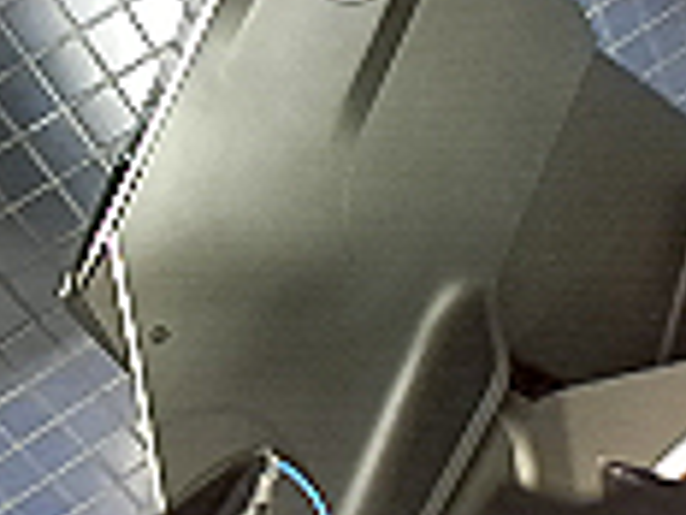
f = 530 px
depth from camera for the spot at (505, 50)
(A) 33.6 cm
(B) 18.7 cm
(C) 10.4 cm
A

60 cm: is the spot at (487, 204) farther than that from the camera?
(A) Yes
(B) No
B

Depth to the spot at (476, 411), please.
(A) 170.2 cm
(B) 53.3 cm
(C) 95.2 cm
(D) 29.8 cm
D

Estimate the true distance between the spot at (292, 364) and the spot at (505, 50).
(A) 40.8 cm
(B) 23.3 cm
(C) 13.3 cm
B

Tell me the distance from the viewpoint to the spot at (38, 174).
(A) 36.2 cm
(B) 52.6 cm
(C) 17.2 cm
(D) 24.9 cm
B

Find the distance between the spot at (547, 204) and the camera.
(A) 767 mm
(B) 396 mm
B

